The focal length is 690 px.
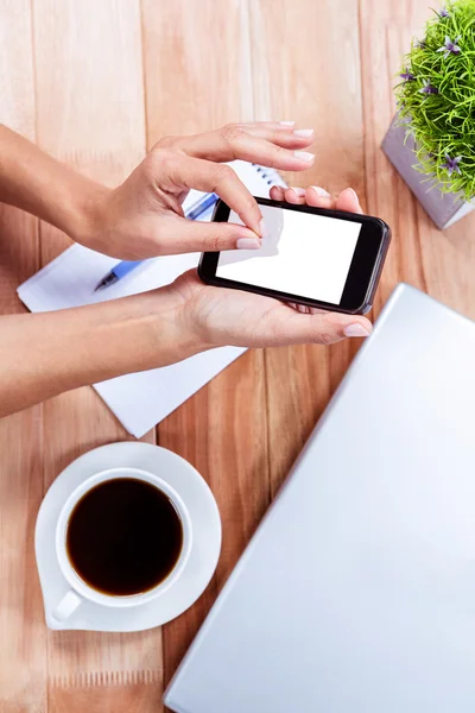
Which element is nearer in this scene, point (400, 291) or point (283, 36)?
point (400, 291)

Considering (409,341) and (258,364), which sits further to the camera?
(258,364)

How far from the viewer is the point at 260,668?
25.9 inches

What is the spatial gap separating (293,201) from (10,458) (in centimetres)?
43

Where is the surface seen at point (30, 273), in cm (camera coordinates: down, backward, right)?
(-10, -80, -24)

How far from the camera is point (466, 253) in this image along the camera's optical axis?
2.63 ft

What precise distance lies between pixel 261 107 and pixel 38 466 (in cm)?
49

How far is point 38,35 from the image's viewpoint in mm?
801

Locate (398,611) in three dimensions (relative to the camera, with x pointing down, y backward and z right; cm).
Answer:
(24, -64, 15)

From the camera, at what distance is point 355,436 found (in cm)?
66

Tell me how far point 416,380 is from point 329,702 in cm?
31

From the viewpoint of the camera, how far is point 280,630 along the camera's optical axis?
657 mm

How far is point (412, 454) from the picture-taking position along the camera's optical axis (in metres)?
0.65

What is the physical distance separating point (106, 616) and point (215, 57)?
64 centimetres

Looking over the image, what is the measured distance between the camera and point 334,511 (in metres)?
0.66

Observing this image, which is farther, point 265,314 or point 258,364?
point 258,364

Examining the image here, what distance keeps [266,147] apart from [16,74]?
0.36 metres

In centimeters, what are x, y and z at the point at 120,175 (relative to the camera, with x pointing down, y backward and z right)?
(-21, -80, -14)

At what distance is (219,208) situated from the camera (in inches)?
24.7

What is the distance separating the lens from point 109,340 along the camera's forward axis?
2.28 ft

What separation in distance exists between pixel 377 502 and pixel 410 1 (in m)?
0.58
